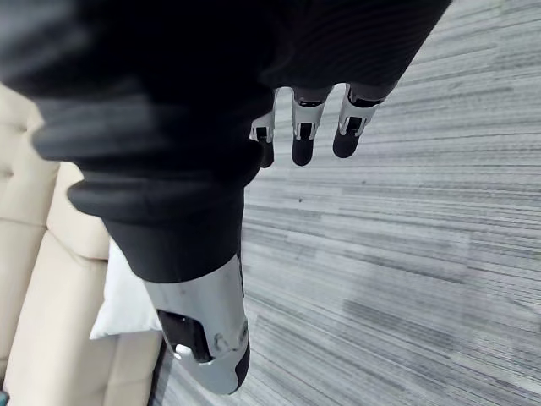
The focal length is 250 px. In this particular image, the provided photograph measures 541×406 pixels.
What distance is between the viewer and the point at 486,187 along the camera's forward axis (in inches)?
19.75

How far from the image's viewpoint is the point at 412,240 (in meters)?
0.562

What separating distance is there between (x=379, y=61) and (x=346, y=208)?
642 mm

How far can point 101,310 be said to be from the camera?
781 mm

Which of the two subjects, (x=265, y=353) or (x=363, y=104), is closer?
(x=363, y=104)

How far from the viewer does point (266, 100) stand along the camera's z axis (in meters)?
0.055

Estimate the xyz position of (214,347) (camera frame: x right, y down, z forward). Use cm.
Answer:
(-1.5, 3.9, 7.4)

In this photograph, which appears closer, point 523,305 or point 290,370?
point 523,305

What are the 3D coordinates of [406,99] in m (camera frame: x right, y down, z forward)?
(0.355, -0.285, 0.637)

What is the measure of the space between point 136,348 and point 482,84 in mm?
1242

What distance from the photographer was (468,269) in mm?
490

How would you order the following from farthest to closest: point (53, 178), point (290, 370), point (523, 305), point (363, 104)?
point (53, 178) → point (290, 370) → point (523, 305) → point (363, 104)

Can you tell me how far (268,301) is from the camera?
768 millimetres

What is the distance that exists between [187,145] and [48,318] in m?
1.125

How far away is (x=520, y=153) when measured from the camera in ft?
1.571

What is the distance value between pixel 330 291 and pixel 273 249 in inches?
8.67

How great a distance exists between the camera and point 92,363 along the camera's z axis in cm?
81.0

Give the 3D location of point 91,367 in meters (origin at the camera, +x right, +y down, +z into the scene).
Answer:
(-0.551, 0.493, 0.809)

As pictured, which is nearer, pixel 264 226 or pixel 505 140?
pixel 505 140

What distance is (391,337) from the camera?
54.5 cm

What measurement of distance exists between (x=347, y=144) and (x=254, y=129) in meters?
0.065

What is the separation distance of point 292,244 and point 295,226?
0.176 ft

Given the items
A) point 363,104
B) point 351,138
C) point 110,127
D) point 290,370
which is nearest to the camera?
point 110,127
